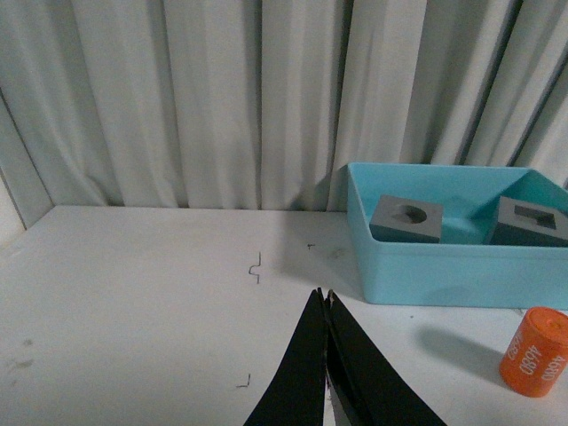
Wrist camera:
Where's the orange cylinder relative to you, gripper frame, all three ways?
22.7 cm to the right, 20.9 cm down, 14.1 cm forward

